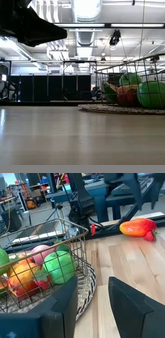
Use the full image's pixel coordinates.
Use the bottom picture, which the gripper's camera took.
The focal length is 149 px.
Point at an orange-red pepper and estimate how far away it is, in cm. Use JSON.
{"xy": [139, 227], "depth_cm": 49.7}
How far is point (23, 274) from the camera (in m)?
0.335
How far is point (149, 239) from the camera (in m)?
0.477
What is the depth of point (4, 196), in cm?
429.9
